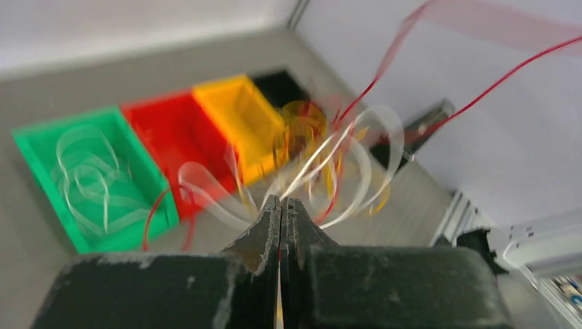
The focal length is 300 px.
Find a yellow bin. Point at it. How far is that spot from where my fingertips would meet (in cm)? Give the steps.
Where the fingertips would meet: at (284, 201), depth ≈ 14.9 cm
Yellow bin: at (245, 118), depth ≈ 61.3 cm
Forward = object depth - fingertip depth = 61.3 - 14.9 = 46.4 cm
Right of the fingertips ≈ -9.1 cm
Down from the fingertips ≈ -11.5 cm
Straight-line distance = √(forward² + right² + down²) = √(46.4² + (-9.1)² + (-11.5)²) = 48.7 cm
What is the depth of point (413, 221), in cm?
70.3
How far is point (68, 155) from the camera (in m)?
0.409
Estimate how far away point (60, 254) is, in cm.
37.0
